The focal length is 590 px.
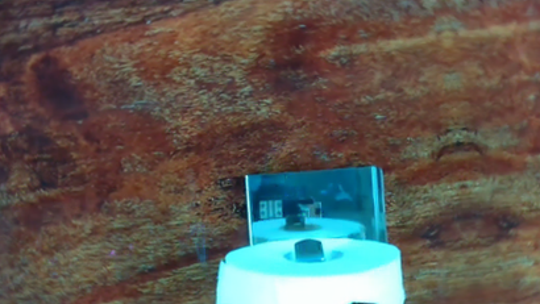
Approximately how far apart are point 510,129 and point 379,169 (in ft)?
0.336

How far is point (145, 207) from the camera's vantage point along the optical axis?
450mm

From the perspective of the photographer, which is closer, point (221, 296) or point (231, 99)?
point (221, 296)

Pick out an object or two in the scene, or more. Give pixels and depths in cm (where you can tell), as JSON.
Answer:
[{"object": "mirror plate", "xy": [314, 198]}, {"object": "roll", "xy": [310, 275], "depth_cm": 33.1}]

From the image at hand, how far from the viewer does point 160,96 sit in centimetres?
44.6

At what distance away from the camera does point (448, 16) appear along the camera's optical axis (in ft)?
1.434

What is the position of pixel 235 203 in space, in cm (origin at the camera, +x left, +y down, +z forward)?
(2.6, 3.9, 44.8)

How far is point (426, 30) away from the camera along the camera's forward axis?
0.438 m

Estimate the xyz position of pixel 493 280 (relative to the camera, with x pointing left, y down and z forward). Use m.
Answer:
(-0.169, 0.098, 0.443)

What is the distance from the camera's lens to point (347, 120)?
443 millimetres

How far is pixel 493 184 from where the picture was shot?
0.440m

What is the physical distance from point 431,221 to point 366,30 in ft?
0.495

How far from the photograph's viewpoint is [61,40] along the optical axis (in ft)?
1.475

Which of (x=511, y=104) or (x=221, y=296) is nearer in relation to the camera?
(x=221, y=296)

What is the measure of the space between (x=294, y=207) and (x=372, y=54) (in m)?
0.127

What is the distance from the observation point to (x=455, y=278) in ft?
1.457

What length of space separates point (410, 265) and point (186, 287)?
170 millimetres
